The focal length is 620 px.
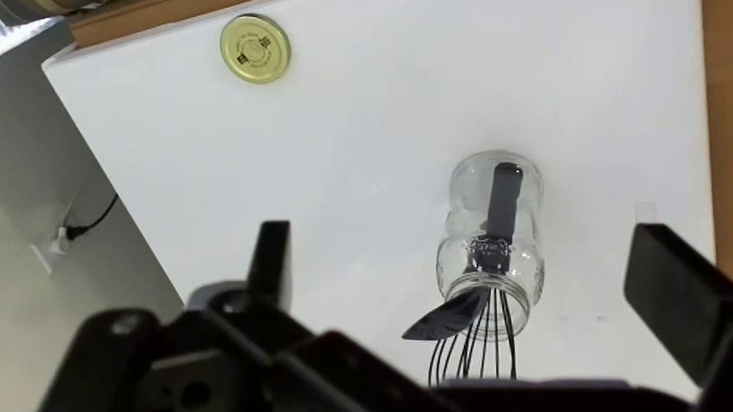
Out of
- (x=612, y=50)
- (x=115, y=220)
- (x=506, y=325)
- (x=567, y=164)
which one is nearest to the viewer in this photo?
(x=506, y=325)

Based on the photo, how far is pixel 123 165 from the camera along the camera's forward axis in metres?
0.72

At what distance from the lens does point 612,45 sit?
0.51 meters

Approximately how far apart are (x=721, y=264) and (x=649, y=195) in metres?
0.14

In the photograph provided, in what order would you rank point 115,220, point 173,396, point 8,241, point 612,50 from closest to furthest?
point 173,396 → point 612,50 → point 8,241 → point 115,220

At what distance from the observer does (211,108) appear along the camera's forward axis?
64.1cm

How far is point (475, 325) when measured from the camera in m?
0.46

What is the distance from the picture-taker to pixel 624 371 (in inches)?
28.49

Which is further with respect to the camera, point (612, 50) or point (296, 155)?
point (296, 155)

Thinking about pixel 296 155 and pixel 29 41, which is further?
pixel 29 41

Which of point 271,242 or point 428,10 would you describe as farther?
point 428,10

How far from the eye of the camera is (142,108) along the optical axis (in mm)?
661

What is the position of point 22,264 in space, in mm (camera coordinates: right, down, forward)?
(-619, 104, 1110)

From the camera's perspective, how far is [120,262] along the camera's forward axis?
1325 millimetres

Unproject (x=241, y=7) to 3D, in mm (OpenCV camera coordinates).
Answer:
(-117, -187, 571)

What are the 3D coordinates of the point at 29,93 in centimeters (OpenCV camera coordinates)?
(-62.5, -20.9, 112.8)

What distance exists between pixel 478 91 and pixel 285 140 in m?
0.21

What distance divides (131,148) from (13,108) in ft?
1.82

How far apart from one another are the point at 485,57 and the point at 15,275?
948mm

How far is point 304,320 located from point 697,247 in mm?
452

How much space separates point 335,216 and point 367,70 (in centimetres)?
18.2

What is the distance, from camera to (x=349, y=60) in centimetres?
57.3

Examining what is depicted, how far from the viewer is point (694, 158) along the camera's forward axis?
0.55 metres
